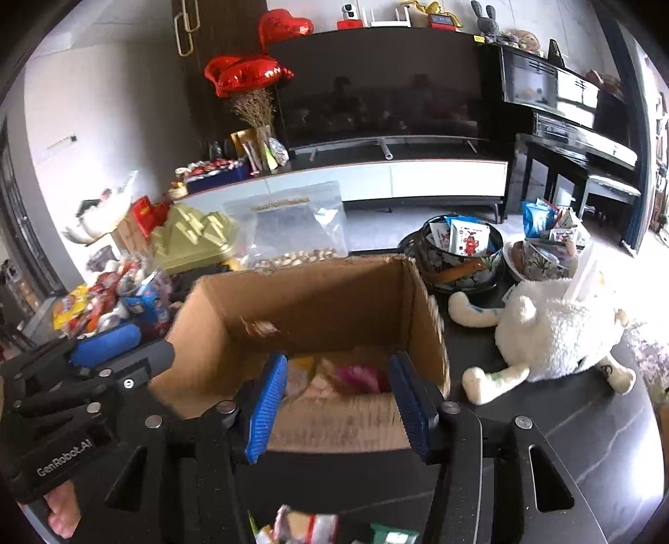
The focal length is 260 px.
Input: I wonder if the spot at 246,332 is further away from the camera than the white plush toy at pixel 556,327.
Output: Yep
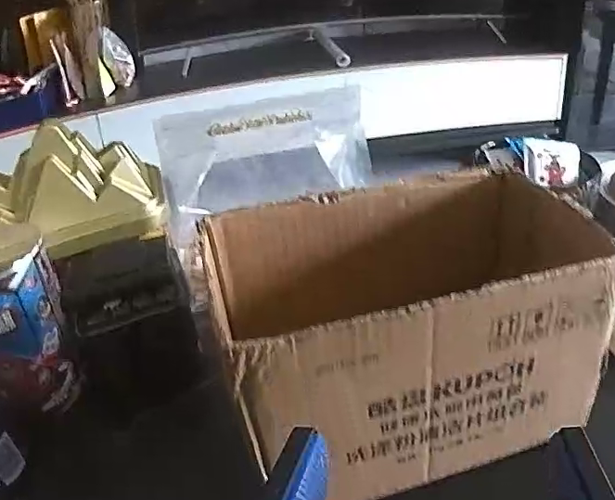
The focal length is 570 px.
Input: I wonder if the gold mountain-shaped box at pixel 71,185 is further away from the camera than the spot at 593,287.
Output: Yep
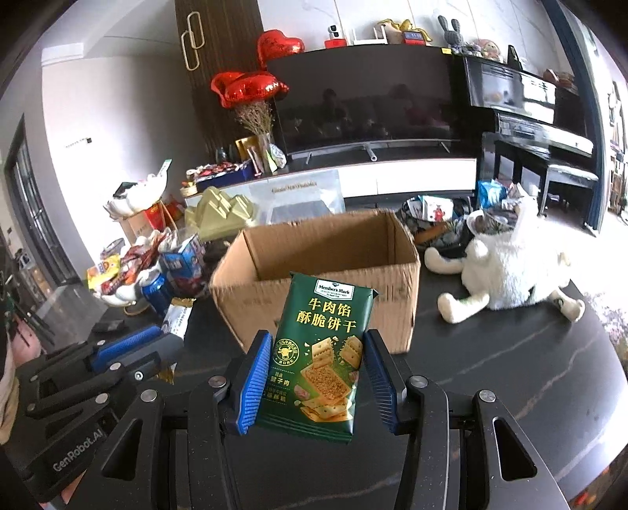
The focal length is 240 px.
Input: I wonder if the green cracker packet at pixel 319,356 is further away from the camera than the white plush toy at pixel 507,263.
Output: Nope
